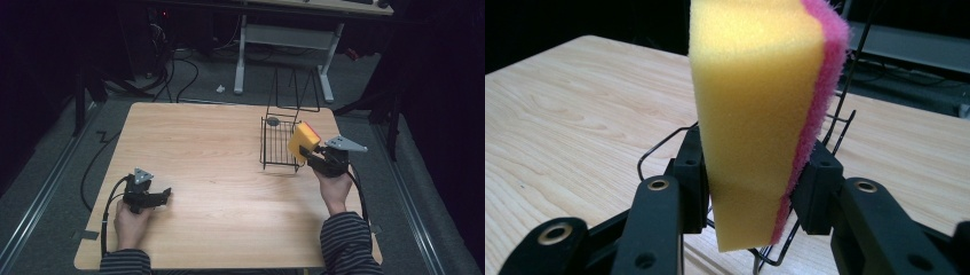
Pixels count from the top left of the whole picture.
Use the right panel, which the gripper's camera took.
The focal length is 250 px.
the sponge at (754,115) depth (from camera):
5.0 cm.
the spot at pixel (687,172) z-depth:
7.2 cm.
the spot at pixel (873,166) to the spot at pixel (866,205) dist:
25.7 cm.
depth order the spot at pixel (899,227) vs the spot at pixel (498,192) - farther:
The spot at pixel (498,192).
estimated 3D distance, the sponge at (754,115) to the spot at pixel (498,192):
34.8 cm.
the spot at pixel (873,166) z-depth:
28.0 cm.
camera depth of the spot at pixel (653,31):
154.8 cm.
